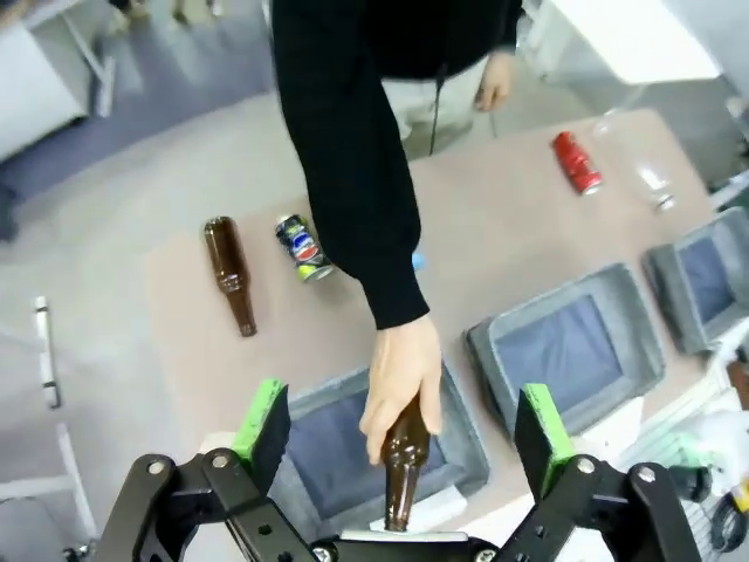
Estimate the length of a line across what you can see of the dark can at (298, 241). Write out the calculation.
Actual size: about 11.4 cm
Edge pixels: (283, 216), (319, 277)
Size in the image = sqrt((319 - 283)^2 + (277 - 216)^2) = 71 px
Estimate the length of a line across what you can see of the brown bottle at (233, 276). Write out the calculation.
Actual size: about 5.1 cm
Edge pixels: (217, 281), (249, 272)
Size in the image = sqrt((249 - 217)^2 + (281 - 272)^2) = 33 px
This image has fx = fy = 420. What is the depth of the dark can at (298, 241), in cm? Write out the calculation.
Depth = focal length * actual size / size in the image = 420 * 11.4 / 71 = 67.4 cm
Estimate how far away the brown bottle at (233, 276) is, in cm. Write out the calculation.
Depth = focal length * actual size / size in the image = 420 * 5.1 / 33 = 64.9 cm
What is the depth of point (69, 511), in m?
1.233
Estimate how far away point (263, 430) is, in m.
0.121
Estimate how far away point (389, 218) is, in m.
0.408
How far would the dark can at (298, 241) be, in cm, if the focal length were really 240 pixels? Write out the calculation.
Depth = focal length * actual size / size in the image = 240 * 11.4 / 71 = 38.5 cm
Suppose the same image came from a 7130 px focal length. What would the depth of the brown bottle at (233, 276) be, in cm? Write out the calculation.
Depth = focal length * actual size / size in the image = 7130 * 5.1 / 33 = 1101.9 cm
